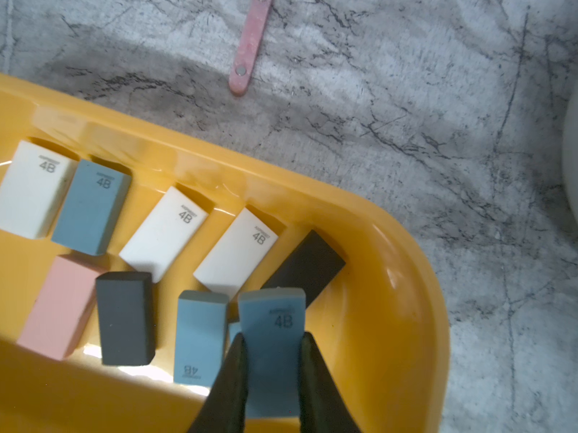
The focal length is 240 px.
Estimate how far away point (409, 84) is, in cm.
16.2
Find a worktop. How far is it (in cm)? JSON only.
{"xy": [424, 112], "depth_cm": 16.1}
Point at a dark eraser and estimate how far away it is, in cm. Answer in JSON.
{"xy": [306, 263], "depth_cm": 13.0}
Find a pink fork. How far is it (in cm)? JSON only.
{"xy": [245, 56], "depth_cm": 14.9}
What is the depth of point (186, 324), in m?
0.122
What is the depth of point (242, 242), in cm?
13.0
